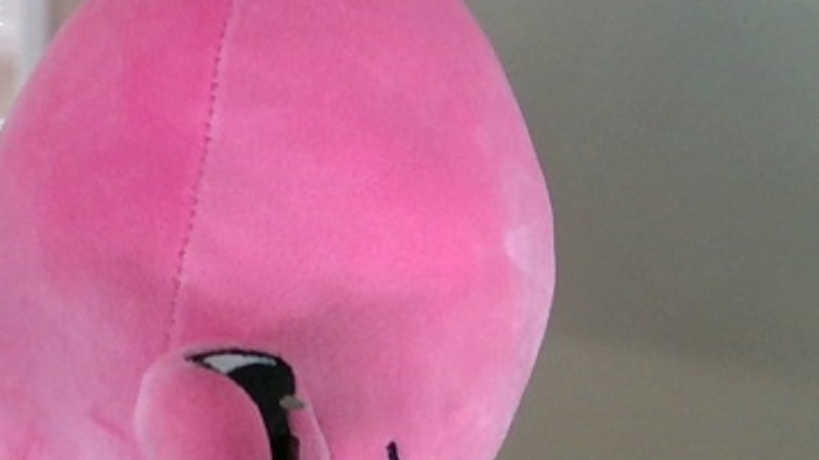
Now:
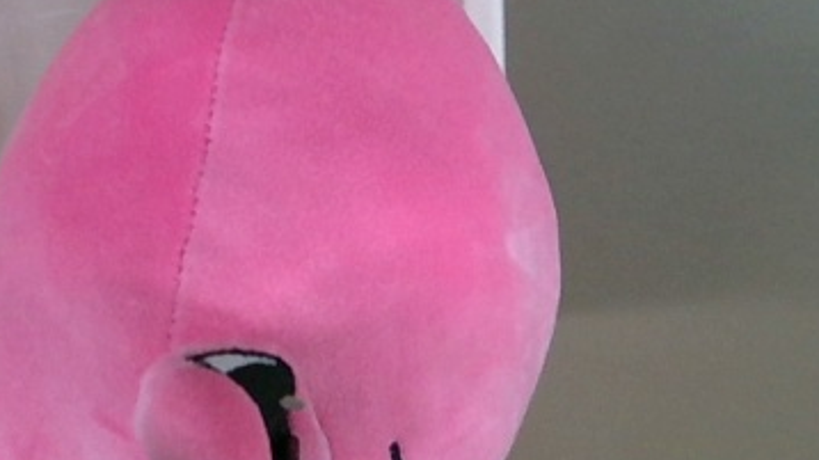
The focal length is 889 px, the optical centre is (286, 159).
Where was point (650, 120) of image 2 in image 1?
out of view
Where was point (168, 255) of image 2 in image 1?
moved
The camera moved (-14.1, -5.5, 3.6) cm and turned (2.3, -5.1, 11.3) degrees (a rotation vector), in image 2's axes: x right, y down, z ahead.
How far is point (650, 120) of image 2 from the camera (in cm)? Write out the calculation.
Same point in image 1: out of view, so can't triangulate
Depth by eye: about 42.9 cm
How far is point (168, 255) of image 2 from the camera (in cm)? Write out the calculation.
Same point in image 1: it moved, so can't triangulate
Depth by eye: about 16.7 cm
